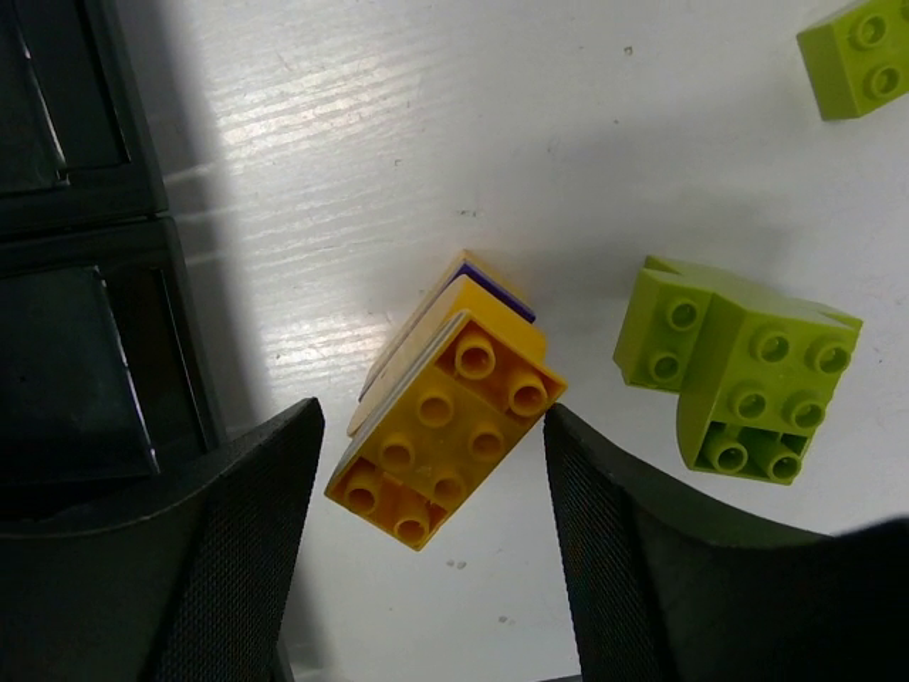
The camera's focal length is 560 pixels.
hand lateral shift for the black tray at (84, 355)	left: 5.7 inches
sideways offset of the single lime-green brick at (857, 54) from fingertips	right: 5.1 inches
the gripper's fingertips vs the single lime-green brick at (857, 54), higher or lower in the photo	lower
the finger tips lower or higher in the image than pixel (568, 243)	lower
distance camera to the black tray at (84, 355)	8.8 inches
